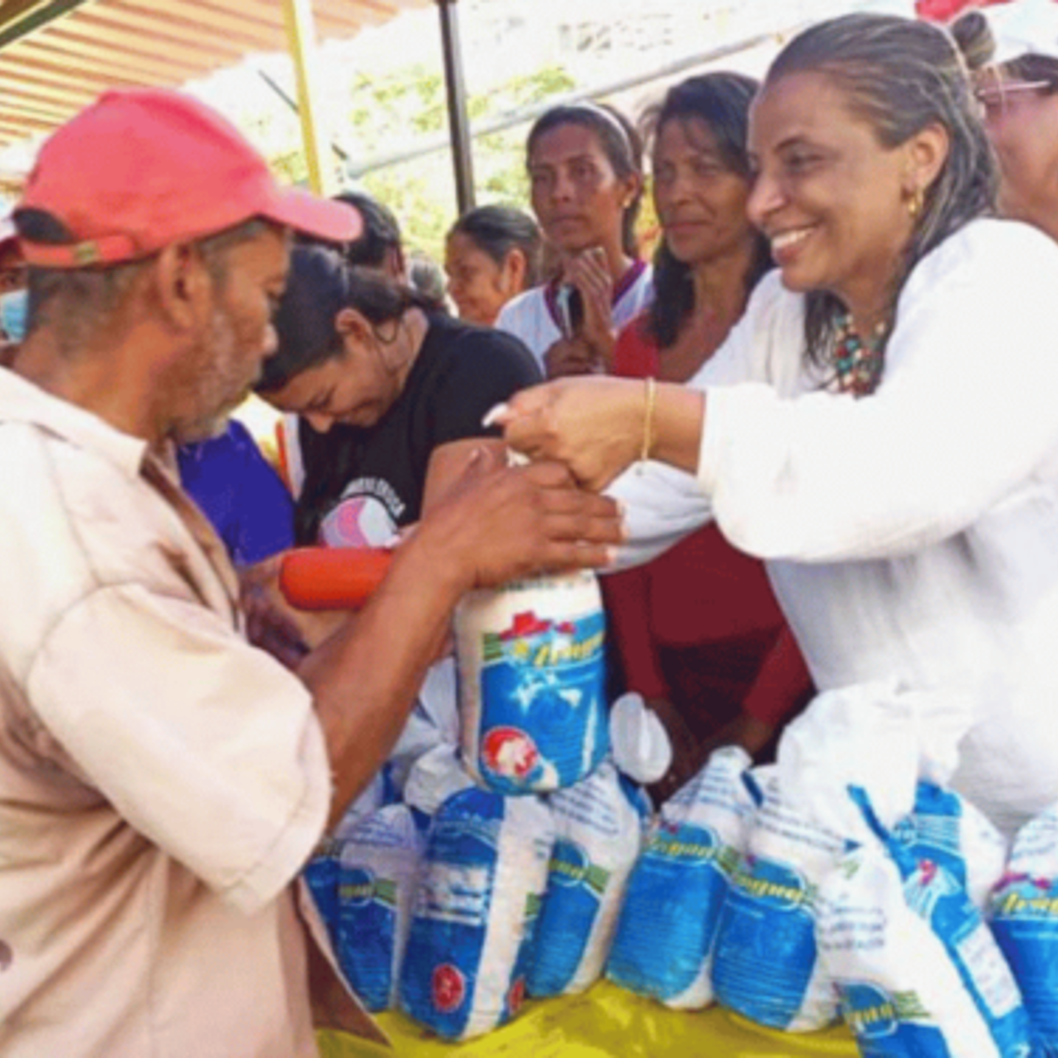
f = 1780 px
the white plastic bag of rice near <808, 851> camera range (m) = 1.54
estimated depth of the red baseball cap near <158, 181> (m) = 1.39
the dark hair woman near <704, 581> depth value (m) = 2.35
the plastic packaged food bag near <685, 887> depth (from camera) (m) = 1.67
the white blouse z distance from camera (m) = 1.57
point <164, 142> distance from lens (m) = 1.40
